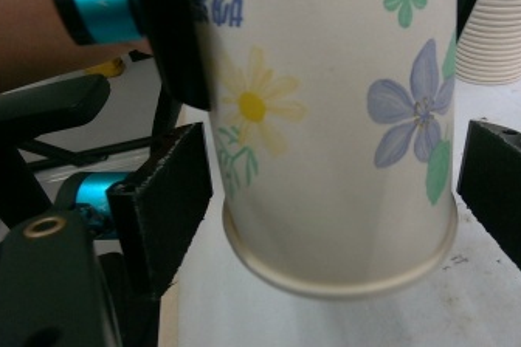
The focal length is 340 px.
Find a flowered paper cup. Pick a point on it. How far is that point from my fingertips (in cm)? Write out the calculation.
Where the fingertips would meet: pixel (335, 180), depth: about 11.2 cm
Flowered paper cup: pixel (329, 48), depth: about 6.6 cm
Ahead = object depth - fingertip depth = 6.6 - 11.2 = -4.6 cm
Right of the fingertips: about -0.5 cm
Down from the fingertips: about -2.9 cm
Straight-line distance = sqrt(ahead^2 + right^2 + down^2) = sqrt((-4.6)^2 + (-0.5)^2 + (-2.9)^2) = 5.5 cm
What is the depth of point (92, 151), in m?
1.433
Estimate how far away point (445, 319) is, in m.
0.169
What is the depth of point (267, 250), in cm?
9.6
